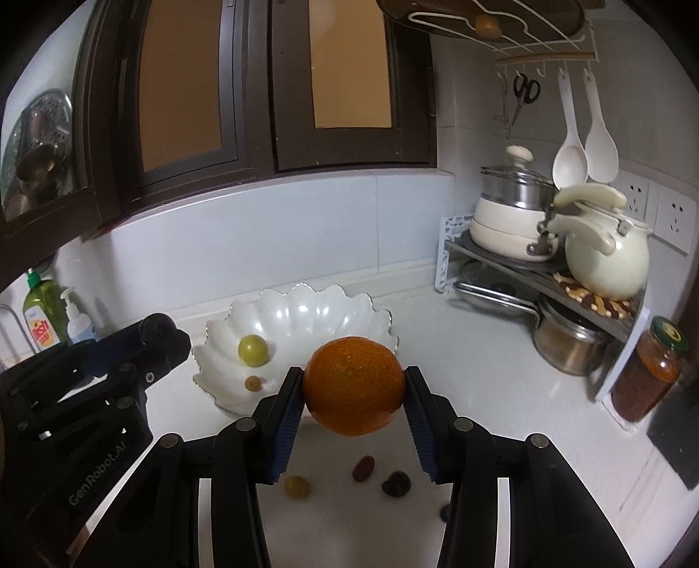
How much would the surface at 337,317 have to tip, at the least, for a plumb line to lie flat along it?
41°
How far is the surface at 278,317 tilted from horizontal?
48°
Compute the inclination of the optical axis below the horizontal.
27°
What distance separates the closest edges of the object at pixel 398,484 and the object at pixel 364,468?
0.02m
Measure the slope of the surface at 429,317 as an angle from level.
0°
